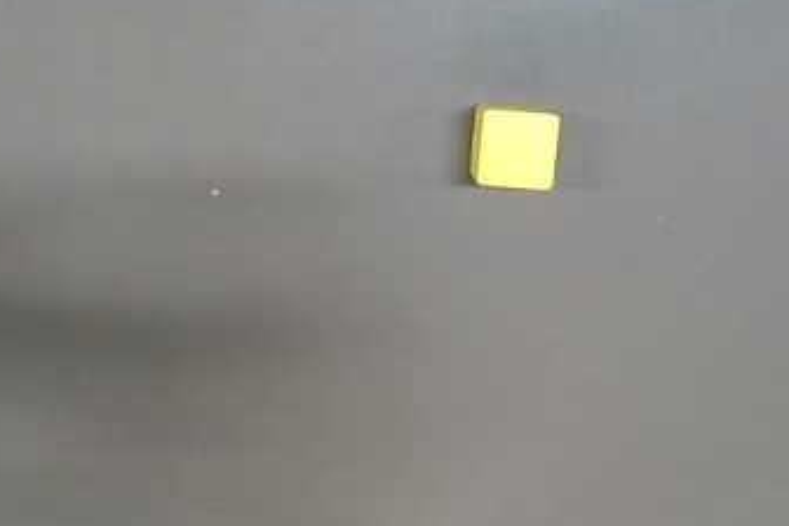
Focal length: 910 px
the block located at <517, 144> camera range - 59.0 cm
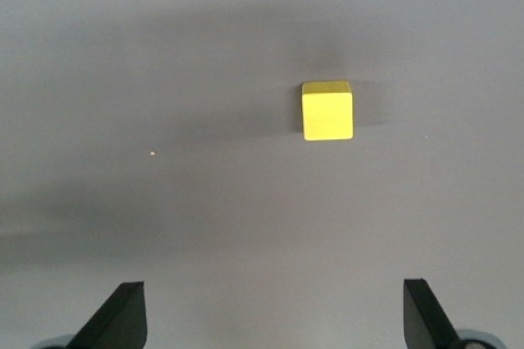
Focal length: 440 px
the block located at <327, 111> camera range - 44.3 cm
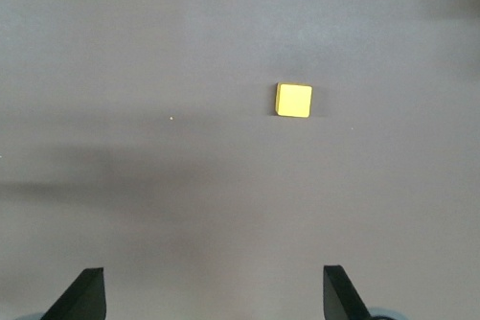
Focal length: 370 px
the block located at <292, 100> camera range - 59.0 cm
